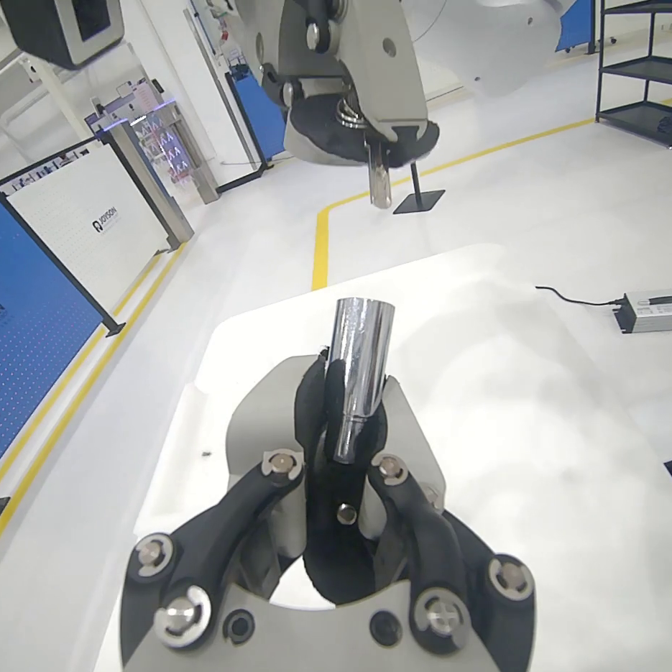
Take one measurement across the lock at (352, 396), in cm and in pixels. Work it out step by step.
Actual size ≈ 5.2 cm
Opposite edges: (343, 463), (366, 298)
Apparent size = √((366 − 343)² + (463 − 298)²) = 167 px
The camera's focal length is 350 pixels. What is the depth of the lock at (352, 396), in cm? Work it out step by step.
Depth = focal length × actual size ÷ apparent size = 350 × 5.2 ÷ 167 = 10.9 cm
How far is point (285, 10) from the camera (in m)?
0.121
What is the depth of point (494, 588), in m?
0.066
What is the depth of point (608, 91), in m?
2.441
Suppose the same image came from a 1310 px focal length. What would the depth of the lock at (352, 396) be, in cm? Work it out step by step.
Depth = focal length × actual size ÷ apparent size = 1310 × 5.2 ÷ 167 = 40.8 cm
